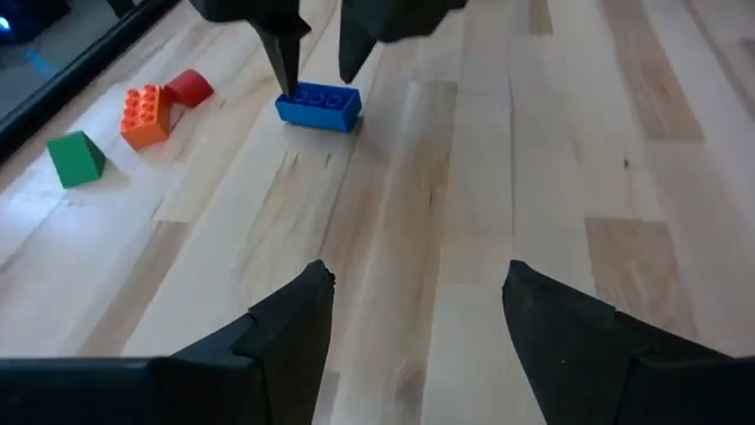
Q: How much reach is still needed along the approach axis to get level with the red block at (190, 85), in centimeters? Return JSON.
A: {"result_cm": 28.7}
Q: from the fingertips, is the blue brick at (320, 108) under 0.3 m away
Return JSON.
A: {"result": true}
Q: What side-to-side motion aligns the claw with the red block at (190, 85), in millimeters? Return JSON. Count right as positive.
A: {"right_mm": -194}
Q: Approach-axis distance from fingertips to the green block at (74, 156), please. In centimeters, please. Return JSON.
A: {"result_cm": 21.3}
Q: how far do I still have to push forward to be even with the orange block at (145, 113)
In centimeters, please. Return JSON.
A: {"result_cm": 24.3}
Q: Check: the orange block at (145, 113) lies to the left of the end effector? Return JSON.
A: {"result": true}
